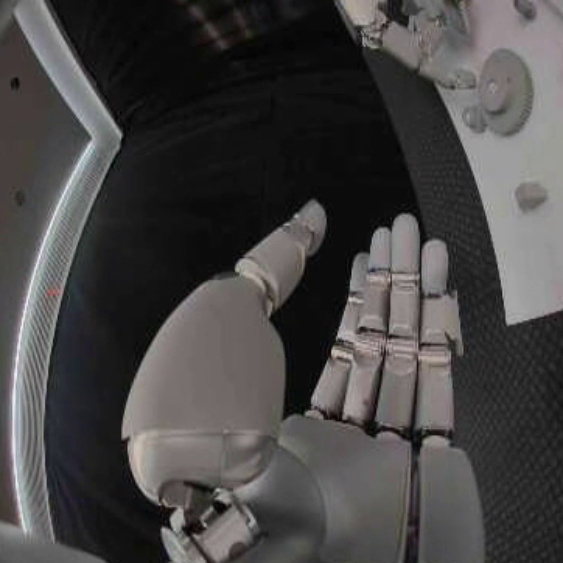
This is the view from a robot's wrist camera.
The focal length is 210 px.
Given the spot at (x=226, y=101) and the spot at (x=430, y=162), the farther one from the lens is the spot at (x=226, y=101).
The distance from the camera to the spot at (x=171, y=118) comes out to 56.1 inches.
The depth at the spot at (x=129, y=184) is 47.2 inches.
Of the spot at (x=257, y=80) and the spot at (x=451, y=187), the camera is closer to the spot at (x=451, y=187).
